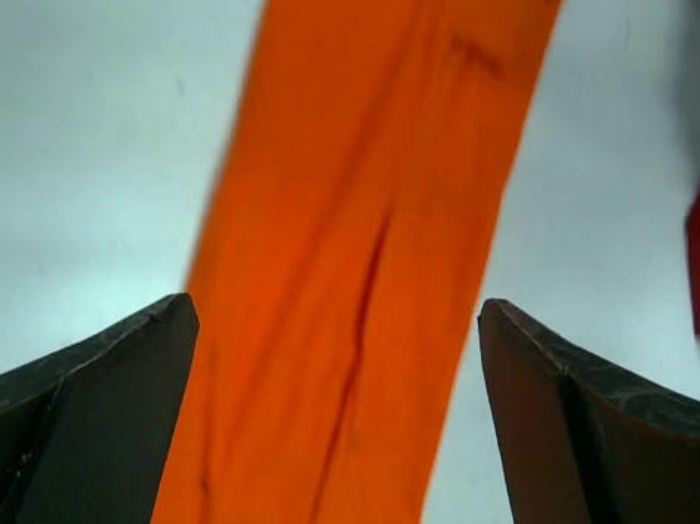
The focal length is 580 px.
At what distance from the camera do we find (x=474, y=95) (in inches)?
15.15

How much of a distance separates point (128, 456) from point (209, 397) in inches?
9.56

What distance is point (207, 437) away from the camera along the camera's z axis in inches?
13.72

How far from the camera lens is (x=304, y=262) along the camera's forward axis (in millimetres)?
355

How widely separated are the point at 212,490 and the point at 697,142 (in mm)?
489

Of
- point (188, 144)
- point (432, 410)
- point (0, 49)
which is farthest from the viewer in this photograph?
point (432, 410)

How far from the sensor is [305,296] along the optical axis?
14.18 inches

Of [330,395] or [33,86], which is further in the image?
[330,395]

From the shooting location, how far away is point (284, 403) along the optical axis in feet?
1.210

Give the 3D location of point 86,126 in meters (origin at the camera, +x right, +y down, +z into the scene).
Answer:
(-0.133, -0.068, 0.291)

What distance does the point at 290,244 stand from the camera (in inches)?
13.71

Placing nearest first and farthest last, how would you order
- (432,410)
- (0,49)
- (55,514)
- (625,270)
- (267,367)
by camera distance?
(55,514), (0,49), (267,367), (432,410), (625,270)

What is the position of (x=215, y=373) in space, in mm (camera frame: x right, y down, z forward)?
(-79, 66, 344)

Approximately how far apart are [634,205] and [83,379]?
0.490m

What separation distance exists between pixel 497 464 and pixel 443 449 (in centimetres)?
6.2

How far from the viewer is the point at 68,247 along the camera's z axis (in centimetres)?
29.9

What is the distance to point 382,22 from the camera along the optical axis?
0.343m

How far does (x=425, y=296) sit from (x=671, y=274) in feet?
0.907

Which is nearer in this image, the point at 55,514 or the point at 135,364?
the point at 55,514

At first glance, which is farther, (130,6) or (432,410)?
(432,410)

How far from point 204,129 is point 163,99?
0.026m

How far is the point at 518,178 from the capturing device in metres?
0.425

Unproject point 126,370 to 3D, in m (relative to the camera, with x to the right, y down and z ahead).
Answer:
(-0.042, 0.020, 0.109)
